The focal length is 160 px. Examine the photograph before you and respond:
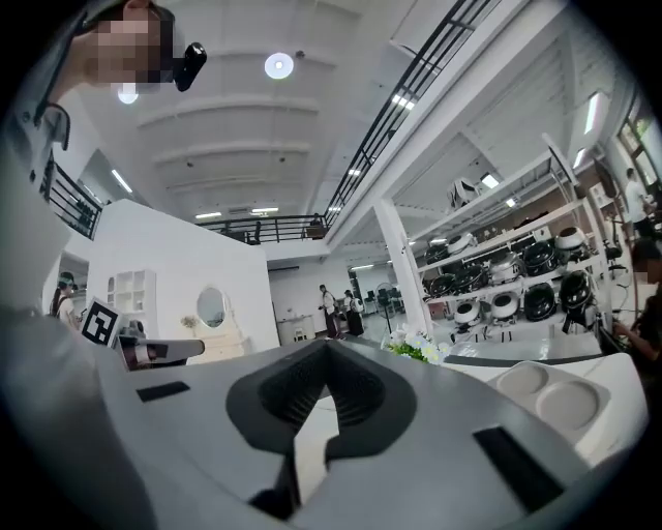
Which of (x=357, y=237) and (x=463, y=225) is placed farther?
(x=357, y=237)

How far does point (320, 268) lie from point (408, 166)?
4.294 metres

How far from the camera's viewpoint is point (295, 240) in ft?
13.964

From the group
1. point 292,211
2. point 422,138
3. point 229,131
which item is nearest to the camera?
point 422,138

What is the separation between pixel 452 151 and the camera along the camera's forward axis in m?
1.652

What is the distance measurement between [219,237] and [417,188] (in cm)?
358.4

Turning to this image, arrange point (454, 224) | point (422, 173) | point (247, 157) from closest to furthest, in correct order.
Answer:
point (454, 224) < point (422, 173) < point (247, 157)

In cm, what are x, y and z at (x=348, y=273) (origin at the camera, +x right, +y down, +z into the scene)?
(66.1, 38.7, 576.3)

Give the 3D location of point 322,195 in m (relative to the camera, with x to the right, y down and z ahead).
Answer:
(-0.397, -3.388, 7.408)

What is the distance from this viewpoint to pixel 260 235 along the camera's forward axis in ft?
14.818

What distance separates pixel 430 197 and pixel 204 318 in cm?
465.1

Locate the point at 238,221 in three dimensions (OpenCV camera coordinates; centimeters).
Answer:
(-261.4, -120.8, 402.2)

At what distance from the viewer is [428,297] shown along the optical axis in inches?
69.46

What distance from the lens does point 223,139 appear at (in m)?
3.636

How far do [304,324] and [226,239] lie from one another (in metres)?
3.288

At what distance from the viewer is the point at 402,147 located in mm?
1621

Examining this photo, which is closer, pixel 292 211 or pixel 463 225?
pixel 463 225

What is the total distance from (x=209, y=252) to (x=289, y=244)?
2199 mm

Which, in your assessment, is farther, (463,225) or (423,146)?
(463,225)

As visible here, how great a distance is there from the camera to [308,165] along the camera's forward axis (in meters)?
5.252

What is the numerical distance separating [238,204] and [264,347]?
22.718ft

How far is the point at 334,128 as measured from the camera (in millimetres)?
3362

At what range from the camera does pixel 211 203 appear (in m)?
5.921
